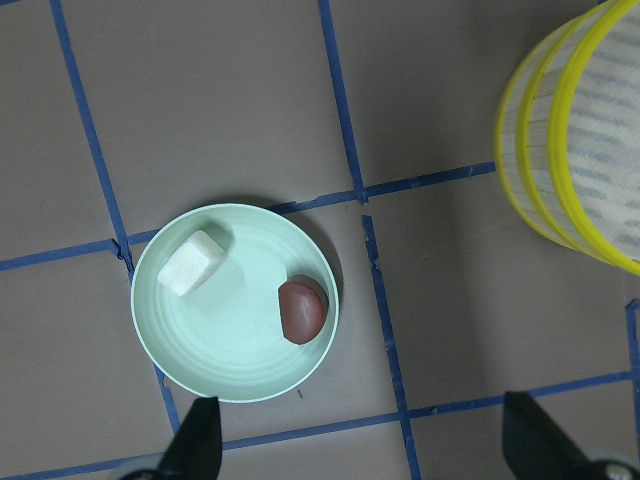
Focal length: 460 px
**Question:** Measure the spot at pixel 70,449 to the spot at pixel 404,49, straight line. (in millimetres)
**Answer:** 540mm.

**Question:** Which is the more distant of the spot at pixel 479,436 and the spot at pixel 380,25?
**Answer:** The spot at pixel 479,436.

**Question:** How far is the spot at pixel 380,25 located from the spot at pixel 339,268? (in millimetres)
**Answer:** 229mm.

